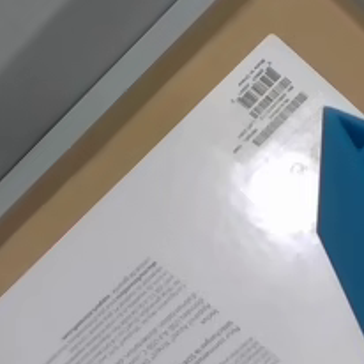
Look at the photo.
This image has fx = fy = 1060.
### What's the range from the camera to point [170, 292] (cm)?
38.7 centimetres or so.

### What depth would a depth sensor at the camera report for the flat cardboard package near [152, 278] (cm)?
Approximately 38.4 centimetres.

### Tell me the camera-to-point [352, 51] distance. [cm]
Roughly 34.9 centimetres from the viewpoint.

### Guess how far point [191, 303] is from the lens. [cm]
It's 38.9 centimetres away.

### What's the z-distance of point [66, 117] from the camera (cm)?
41.4 centimetres.

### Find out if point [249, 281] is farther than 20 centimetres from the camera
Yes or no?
Yes

